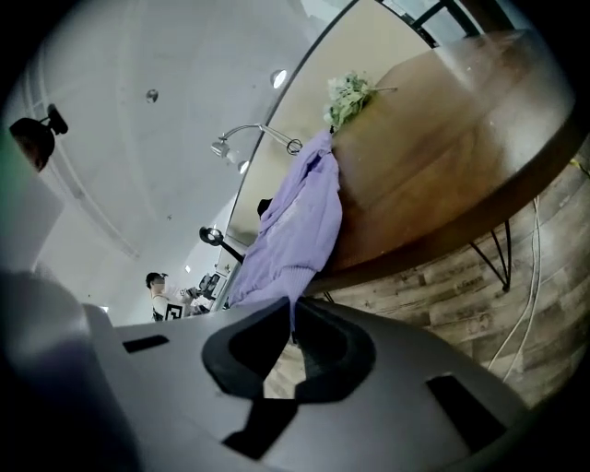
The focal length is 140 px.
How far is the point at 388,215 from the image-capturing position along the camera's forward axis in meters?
0.084

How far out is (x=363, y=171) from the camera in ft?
0.477

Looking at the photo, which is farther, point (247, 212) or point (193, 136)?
point (193, 136)

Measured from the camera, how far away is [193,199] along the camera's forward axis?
3.545 m

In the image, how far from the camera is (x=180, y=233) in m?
3.444

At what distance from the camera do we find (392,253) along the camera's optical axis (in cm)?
7.2

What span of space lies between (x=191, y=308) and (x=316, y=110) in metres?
0.757

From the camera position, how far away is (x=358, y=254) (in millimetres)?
93

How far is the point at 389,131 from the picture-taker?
126 millimetres

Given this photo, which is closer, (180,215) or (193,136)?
(193,136)

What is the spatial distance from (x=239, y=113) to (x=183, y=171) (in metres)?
2.278

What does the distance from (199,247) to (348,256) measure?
5174 millimetres

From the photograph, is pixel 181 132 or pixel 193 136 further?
pixel 193 136

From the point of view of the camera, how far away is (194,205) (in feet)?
11.909

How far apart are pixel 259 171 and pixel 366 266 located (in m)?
0.757

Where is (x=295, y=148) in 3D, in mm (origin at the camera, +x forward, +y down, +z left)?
(464, -298, -4)

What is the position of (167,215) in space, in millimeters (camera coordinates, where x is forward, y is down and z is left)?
(2945, -410, 3397)
